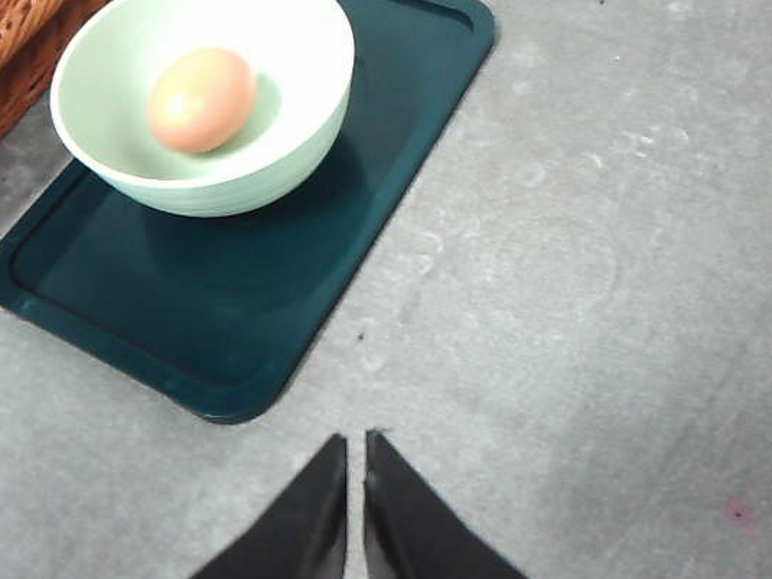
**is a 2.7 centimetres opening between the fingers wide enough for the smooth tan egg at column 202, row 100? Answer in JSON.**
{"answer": false}

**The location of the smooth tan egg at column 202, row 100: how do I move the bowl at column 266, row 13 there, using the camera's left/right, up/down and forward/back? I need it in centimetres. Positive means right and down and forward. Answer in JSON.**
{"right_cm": -2.6, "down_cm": 5.0, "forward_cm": -2.5}

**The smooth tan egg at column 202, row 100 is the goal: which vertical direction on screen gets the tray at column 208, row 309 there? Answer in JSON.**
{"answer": "up"}

